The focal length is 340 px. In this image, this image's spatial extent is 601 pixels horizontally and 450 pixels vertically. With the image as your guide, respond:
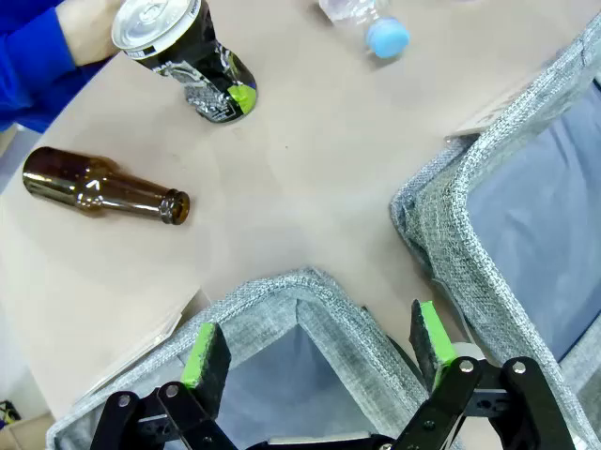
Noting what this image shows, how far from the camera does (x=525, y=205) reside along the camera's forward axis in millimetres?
222

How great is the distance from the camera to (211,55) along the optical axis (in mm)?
197

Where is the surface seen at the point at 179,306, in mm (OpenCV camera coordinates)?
(-100, 63, 265)

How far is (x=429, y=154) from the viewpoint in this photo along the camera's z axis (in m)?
0.244

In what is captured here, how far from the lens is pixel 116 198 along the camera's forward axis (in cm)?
24.0

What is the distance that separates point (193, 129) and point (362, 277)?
0.187 metres

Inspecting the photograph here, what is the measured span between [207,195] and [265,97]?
96 mm

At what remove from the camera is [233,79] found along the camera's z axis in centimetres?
23.2

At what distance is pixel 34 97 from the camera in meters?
0.294

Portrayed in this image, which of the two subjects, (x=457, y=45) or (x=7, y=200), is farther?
(x=7, y=200)

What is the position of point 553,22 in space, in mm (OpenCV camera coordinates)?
(262, -215, 233)

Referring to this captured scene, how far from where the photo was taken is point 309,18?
0.272 meters

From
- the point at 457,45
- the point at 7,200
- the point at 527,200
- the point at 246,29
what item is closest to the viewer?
the point at 527,200

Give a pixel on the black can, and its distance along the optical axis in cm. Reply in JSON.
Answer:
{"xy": [192, 61], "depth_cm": 18.5}

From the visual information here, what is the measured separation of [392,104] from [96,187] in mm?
248

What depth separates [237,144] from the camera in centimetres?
27.0

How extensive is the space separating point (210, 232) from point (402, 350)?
17.3cm

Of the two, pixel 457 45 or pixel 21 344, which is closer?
pixel 457 45
